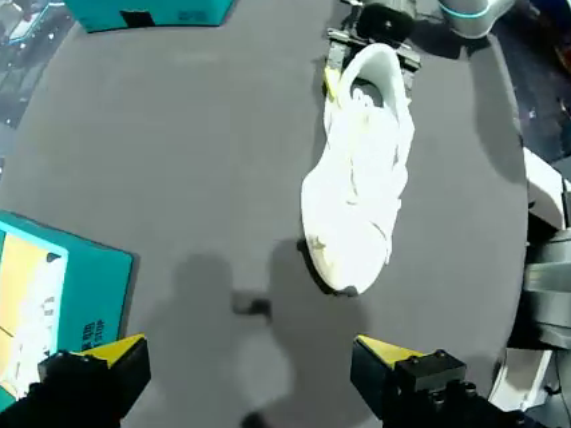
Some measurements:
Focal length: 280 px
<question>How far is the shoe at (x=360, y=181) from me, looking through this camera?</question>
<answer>273 millimeters</answer>
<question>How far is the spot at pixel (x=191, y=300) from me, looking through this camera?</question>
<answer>326 millimeters</answer>
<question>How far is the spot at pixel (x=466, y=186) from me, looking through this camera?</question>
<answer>379 millimeters</answer>
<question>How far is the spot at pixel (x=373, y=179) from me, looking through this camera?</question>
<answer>274 millimeters</answer>
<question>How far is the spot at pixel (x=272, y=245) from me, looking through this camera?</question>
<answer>344 millimeters</answer>
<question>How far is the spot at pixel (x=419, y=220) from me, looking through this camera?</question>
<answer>363 millimeters</answer>
